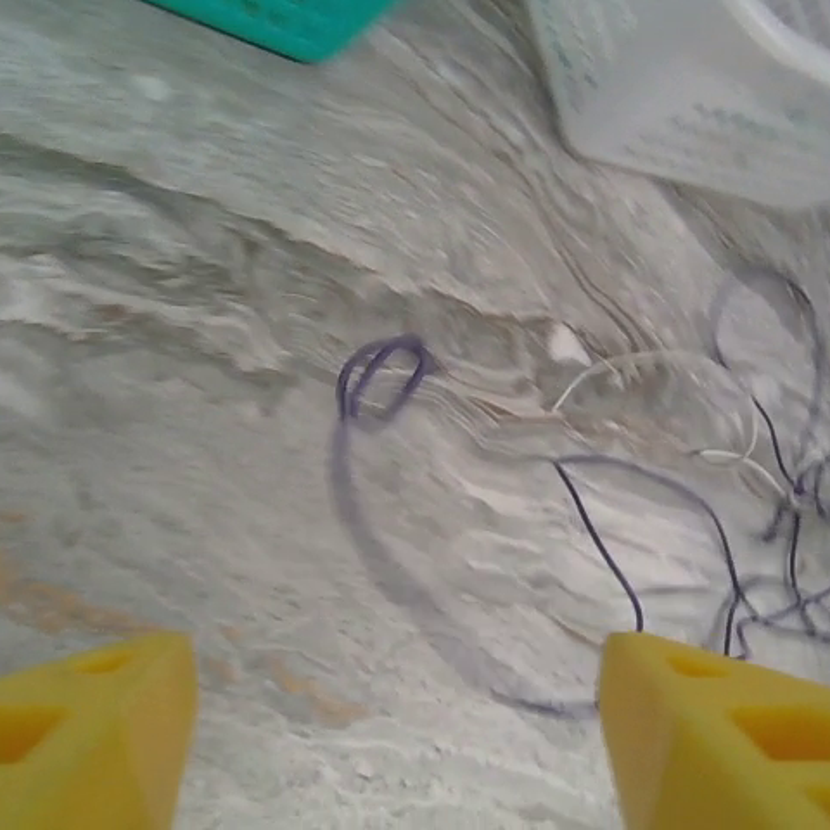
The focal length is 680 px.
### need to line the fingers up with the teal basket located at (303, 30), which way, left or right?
Left

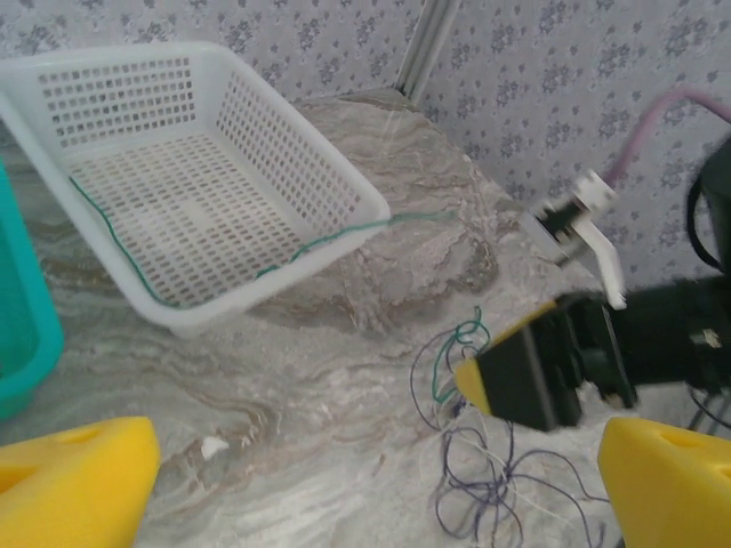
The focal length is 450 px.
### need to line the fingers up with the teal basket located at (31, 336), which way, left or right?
Left

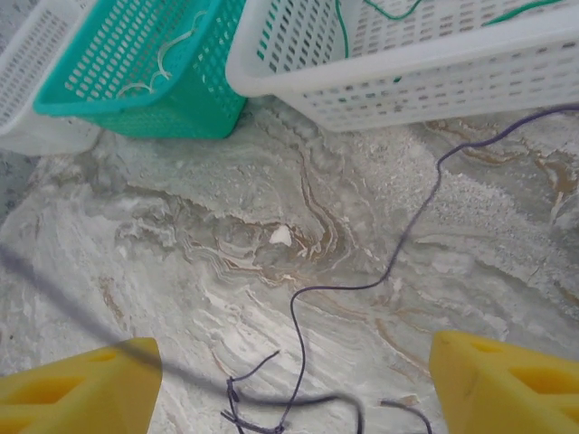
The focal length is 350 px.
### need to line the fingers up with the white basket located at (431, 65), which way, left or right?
Right

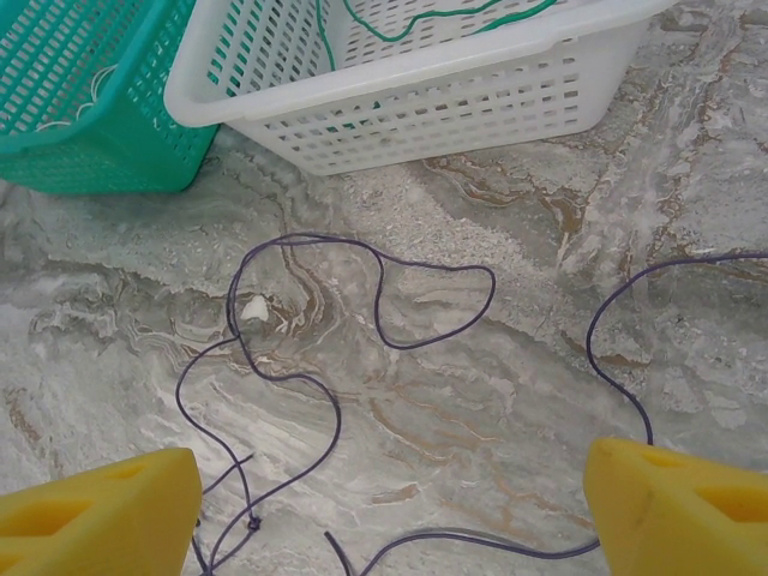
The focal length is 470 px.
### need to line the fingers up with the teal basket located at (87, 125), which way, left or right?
Left

